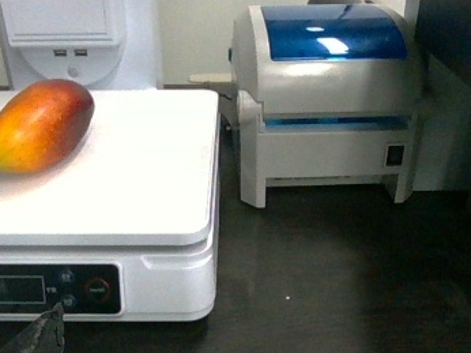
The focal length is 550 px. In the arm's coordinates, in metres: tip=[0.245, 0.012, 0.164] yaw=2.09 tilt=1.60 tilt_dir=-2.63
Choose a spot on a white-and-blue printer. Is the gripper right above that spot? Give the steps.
White-and-blue printer: pixel (330, 101)
Going straight down, the gripper lands: below the image
Offset right in the image ≈ 0.075 m
Offset up in the image ≈ 0.404 m
Image right, in the arm's axes = (cos(yaw), sin(yaw)) = (cos(2.09), sin(2.09)) = (-0.496, 0.868)
Image up, in the arm's axes = (-sin(yaw), cos(yaw)) = (-0.868, -0.496)
Move = offset right × image right + offset up × image up = 0.075 × (-0.496, 0.868) + 0.404 × (-0.868, -0.496) = (-0.388, -0.135) m
New position = tip + move = (0.245, 0.012) + (-0.388, -0.135) = (-0.143, -0.123) m
Length of the move = √((-0.388)² + (-0.135)²) = 0.411 m
Lined up (within 0.02 m)? 0.411 ≥ 0.02, so no
